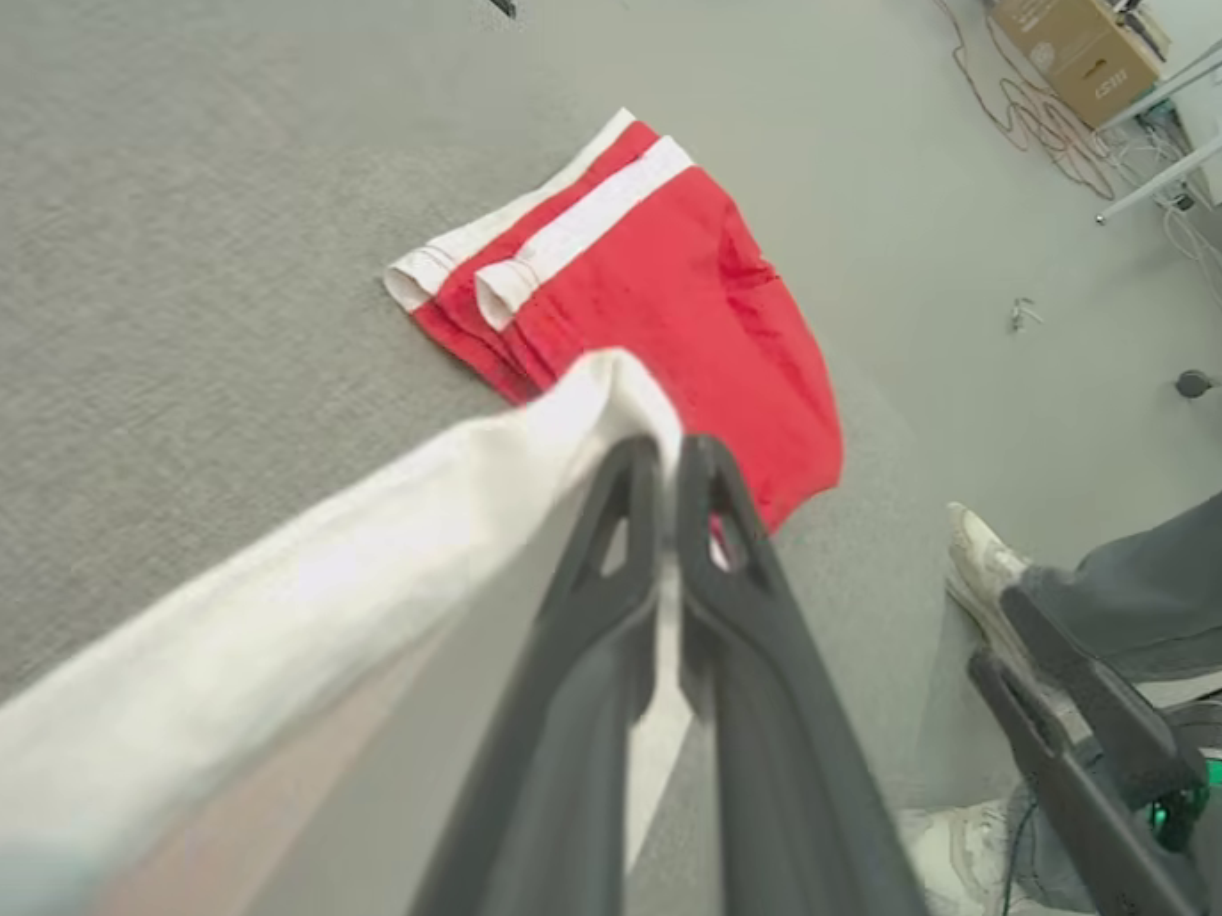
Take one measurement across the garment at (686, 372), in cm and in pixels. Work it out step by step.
True size ≈ 16.0 cm
Endpoints: (515, 201), (809, 495)
Size in pixels = √((809 − 515)² + (495 − 201)²) = 416 px
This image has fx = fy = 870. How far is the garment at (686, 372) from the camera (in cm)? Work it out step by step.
Distance from the camera = focal length × true size ÷ size in pixels = 870 × 16.0 ÷ 416 = 33.5 cm
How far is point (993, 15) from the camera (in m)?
2.617
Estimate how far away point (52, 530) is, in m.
0.210
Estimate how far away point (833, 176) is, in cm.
164.4
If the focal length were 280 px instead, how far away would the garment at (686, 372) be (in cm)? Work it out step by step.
Distance from the camera = focal length × true size ÷ size in pixels = 280 × 16.0 ÷ 416 = 10.8 cm
